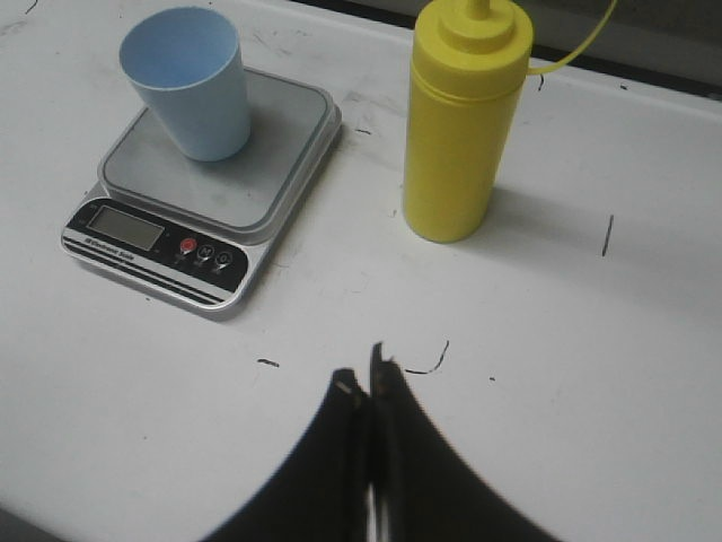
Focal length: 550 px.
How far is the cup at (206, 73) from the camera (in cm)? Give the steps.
Physical size: about 6.7 cm
Edges: (153, 111), (239, 51)
Apparent size = sqrt((239 - 153)^2 + (111 - 51)^2) = 105 px
Distance from the camera = focal length * physical size / apparent size = 550 * 6.7 / 105 = 35.1 cm
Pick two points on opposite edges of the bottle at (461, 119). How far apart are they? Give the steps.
Physical size: about 5.7 cm
Edges: (409, 114), (510, 125)
Apparent size = sqrt((510 - 409)^2 + (125 - 114)^2) = 102 px
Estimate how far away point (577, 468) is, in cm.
33.6
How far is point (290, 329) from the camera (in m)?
0.38
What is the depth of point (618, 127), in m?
0.47
